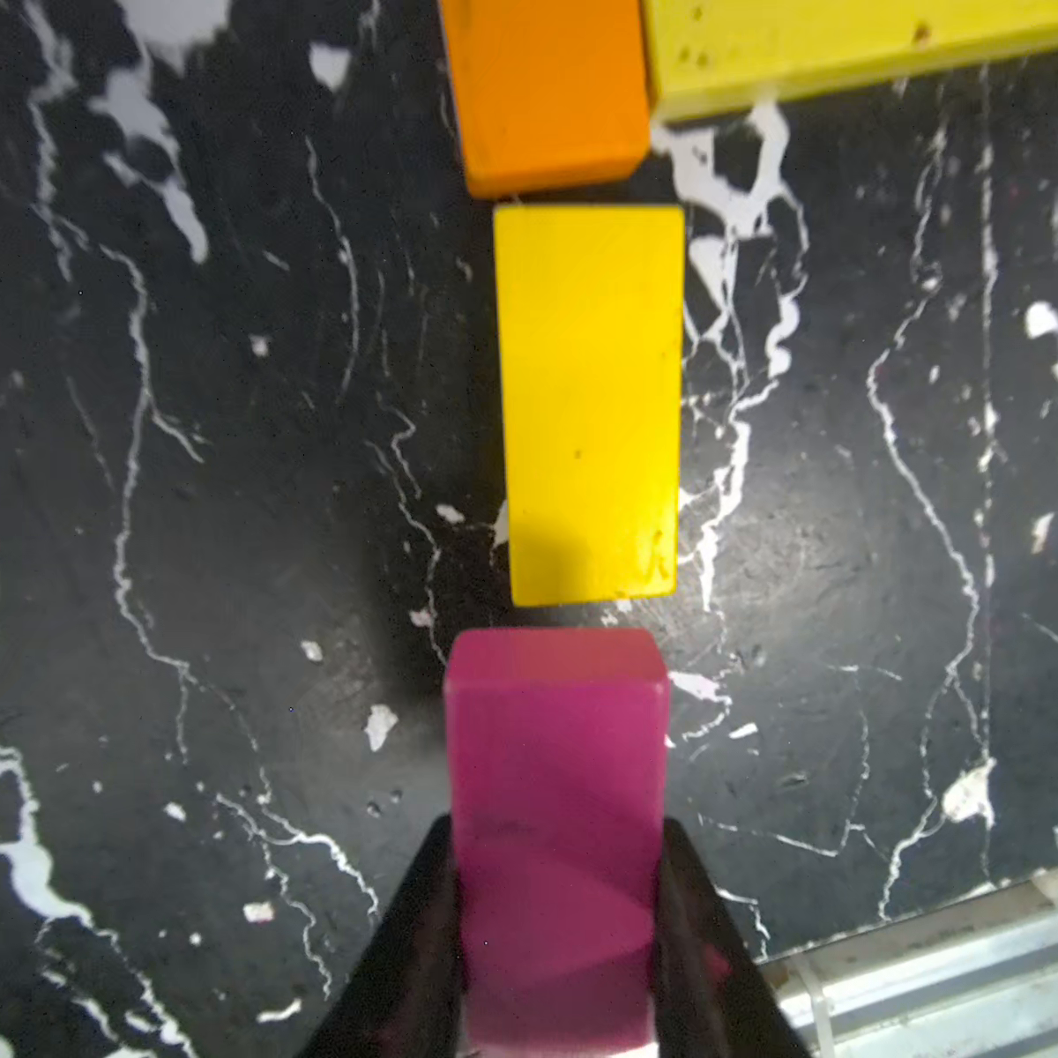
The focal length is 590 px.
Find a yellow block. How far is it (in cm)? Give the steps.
Location: (589, 262)
Opposite edges: (502, 406), (679, 402)
Apparent size = sqrt((679 - 502)^2 + (406 - 402)^2) = 177 px
Real size ≈ 2.9 cm
Distance = focal length * real size / apparent size = 590 * 2.9 / 177 = 9.7 cm
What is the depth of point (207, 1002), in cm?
13.2
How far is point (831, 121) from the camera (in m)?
0.10
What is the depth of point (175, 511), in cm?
10.7
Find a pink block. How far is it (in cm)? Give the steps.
Location: (554, 696)
Opposite edges: (453, 841), (660, 841)
Apparent size = 660 - 453 = 207 px
Real size ≈ 2.7 cm
Distance = focal length * real size / apparent size = 590 * 2.7 / 207 = 7.7 cm
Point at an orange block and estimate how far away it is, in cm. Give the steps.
Location: (547, 60)
Opposite edges: (455, 100), (644, 82)
Apparent size = sqrt((644 - 455)^2 + (100 - 82)^2) = 190 px
Real size ≈ 2.8 cm
Distance = focal length * real size / apparent size = 590 * 2.8 / 190 = 8.7 cm
